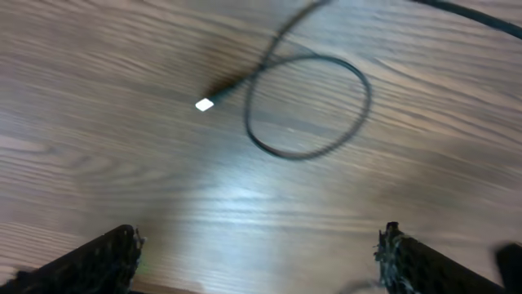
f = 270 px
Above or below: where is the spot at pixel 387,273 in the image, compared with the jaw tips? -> Below.
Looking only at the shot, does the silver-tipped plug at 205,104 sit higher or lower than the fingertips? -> Higher.
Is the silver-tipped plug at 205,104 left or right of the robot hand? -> left
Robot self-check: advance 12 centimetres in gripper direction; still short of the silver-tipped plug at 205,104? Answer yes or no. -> Yes.
